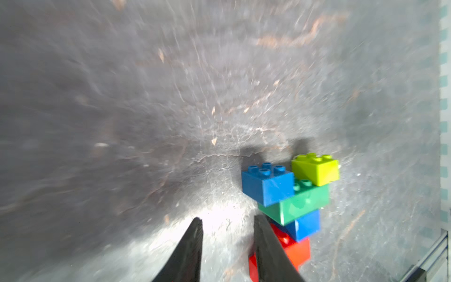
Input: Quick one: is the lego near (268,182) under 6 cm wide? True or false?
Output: True
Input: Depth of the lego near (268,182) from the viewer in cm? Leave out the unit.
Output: 12.3
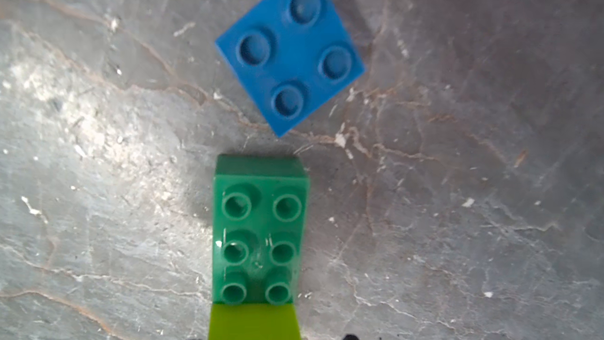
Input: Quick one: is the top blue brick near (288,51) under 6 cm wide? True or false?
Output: True
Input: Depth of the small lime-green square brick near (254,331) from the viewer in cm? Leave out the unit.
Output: 10.6
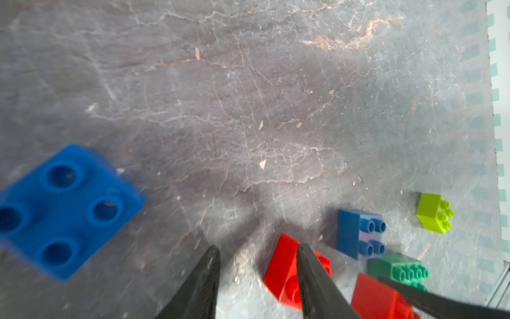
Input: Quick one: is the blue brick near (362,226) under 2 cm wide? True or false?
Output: False
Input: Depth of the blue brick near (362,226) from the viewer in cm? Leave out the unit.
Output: 13.9
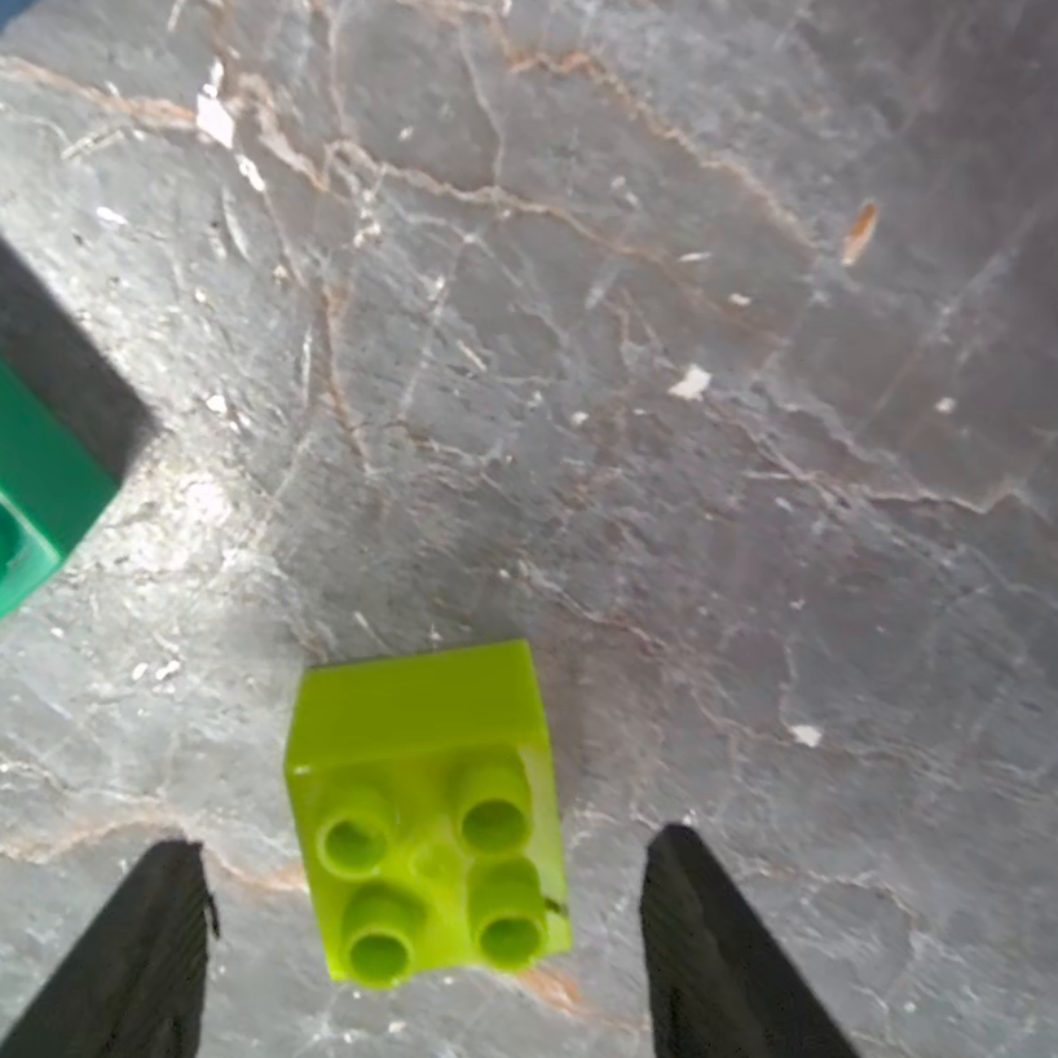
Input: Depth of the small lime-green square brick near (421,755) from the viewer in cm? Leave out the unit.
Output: 10.0
